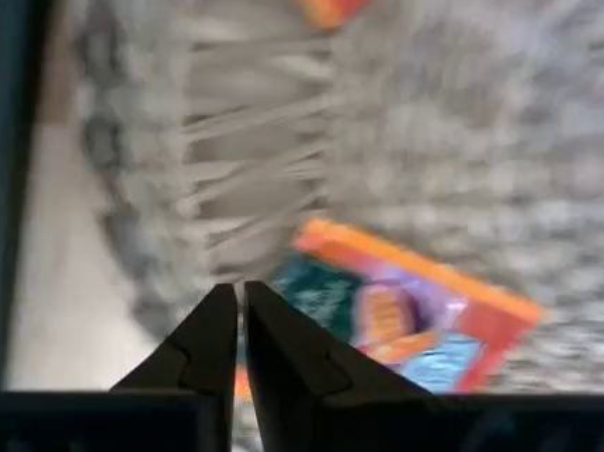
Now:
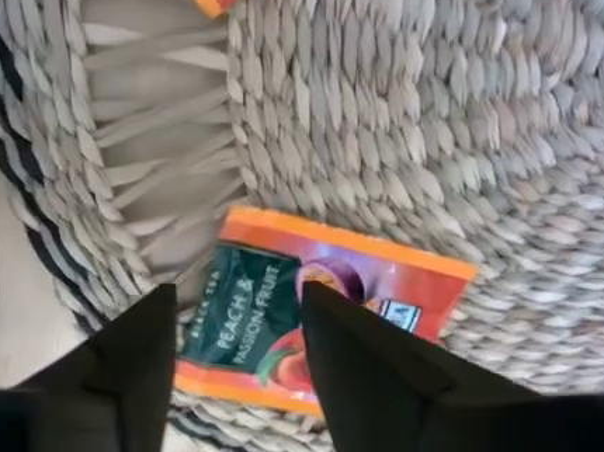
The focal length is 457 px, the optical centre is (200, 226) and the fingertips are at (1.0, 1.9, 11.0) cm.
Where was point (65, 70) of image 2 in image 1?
[166, 64]
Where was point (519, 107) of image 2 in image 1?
out of view
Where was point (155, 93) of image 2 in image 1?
[251, 95]
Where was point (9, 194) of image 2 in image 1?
[88, 176]
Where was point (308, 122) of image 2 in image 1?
[402, 145]
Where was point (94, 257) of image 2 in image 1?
[162, 248]
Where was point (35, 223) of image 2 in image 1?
[108, 207]
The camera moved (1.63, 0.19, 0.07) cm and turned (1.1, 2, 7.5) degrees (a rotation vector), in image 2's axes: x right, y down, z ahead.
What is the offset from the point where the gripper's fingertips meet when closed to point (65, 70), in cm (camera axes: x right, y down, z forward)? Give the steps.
Match in image 1: (166, 64)
Lens distortion: small
With the camera's turn undone = (166, 64) rotated by (-1.1, -2, -7.5) degrees = (130, 80)
Disparity in x = 130 - 65 = 65 px
Pixels from centre = 130 - 200 = -70 px
Depth = (focal length * move right - pixels from centre * move ahead) / disparity = (457 * 1.63 - (-70) * 0.07) / 65 = (744.91 - (-4.9)) / 65 = 749.81 / 65 = 11.5 cm
Right of the camera = (x - centre x) * depth / focal length = (65 - 200) * 11.5 / 457 = -3.4 cm
Down from the camera = (y - centre y) * depth / focal length = (70 - 226) * 11.5 / 457 = -3.9 cm
From the fingertips = (right, down, depth) - fingertips = (-3.4, -3.9, 11.5) - (1.0, 1.9, 11.0) = (-4.4, -5.8, 0.5) cm
Would the fingertips close on that exact spot? no
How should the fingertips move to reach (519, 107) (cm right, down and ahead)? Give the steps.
Match in image 1: out of view, so can't triangulate
Estimated depth ~ 11.7 cm
Right of the camera = (x - centre x) * depth / focal length = (519 - 200) * 11.7 / 457 = 8.2 cm
Down from the camera = (y - centre y) * depth / focal length = (107 - 226) * 11.7 / 457 = -3.0 cm
From the fingertips = (right, down, depth) - fingertips = (8.2, -3.0, 11.7) - (1.0, 1.9, 11.0) = (7.2, -4.9, 0.7) cm
Would the fingertips close on that exact spot? no
